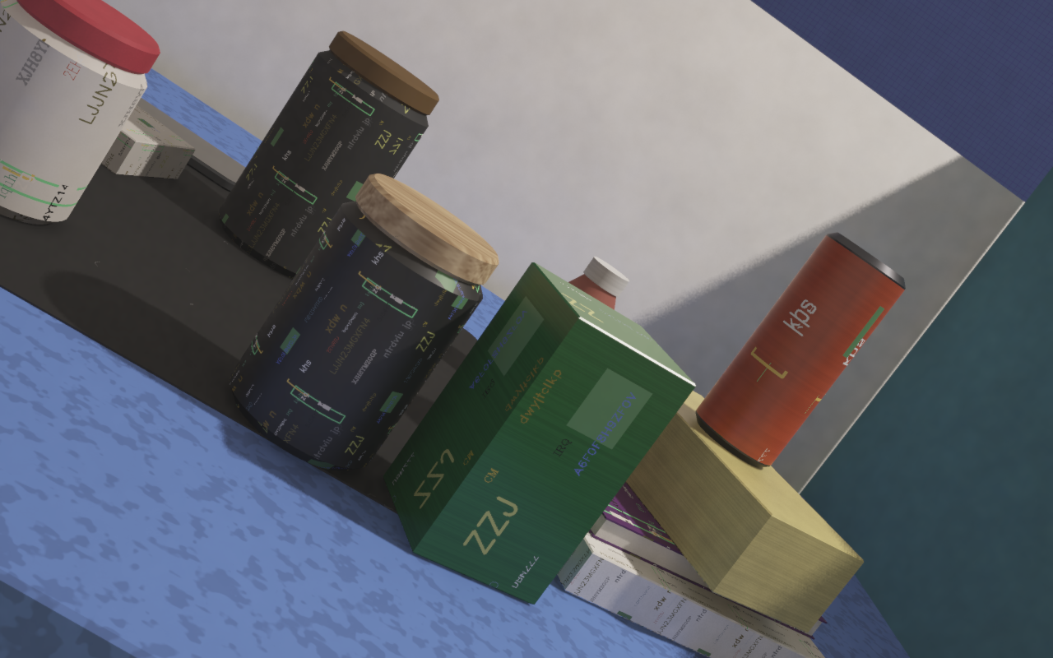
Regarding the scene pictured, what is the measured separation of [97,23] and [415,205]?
173 mm

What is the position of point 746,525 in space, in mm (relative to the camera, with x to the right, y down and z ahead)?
(112, 101, 648)

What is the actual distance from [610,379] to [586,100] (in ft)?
2.278

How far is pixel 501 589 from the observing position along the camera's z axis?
0.586 m

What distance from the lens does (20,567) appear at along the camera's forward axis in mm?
379

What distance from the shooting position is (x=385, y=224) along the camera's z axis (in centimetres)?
55.4

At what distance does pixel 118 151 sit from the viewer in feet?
2.584

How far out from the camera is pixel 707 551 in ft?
2.172

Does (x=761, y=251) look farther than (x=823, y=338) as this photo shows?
Yes

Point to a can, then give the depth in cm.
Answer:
(799, 350), 69.9 cm

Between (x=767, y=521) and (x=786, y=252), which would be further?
(x=786, y=252)

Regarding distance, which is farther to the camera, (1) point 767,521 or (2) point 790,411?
(2) point 790,411

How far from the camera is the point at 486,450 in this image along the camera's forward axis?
55.2cm

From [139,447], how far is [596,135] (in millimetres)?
790

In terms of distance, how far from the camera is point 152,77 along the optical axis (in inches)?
44.17

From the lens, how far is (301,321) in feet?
1.853

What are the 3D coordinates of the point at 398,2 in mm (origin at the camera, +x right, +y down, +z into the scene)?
(-119, -303, 1180)

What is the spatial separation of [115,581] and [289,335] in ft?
0.598
